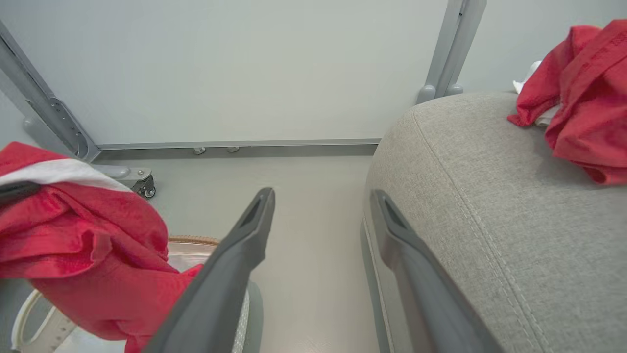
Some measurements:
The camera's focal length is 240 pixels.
<question>what depth is pixel (x=417, y=325) at
[meters] Round it. Reply in plain English.</question>
<answer>Close to 0.06 metres.</answer>
<question>Distance from camera: which is greater, pixel (x=174, y=109) or pixel (x=325, y=46)? Reply in plain English.</question>
<answer>That's pixel (x=174, y=109).</answer>
<question>how far away is pixel (x=168, y=60) from pixel (x=565, y=122)
[meters] Round it. Reply in plain English.</question>
<answer>~0.68 metres</answer>
<question>How far is pixel (x=264, y=175) located from pixel (x=325, y=46)? [meters] Round it. Reply in plain English.</question>
<answer>Straight line: 0.38 metres.</answer>
<question>Which is closer to the camera if you compare pixel (x=146, y=171) and pixel (x=565, y=122)? Reply in plain English.</question>
<answer>Pixel (x=565, y=122) is closer to the camera.</answer>
<question>Relative to the camera, is pixel (x=264, y=175) farther off than pixel (x=168, y=60)? (Y/N)</question>
<answer>Y</answer>
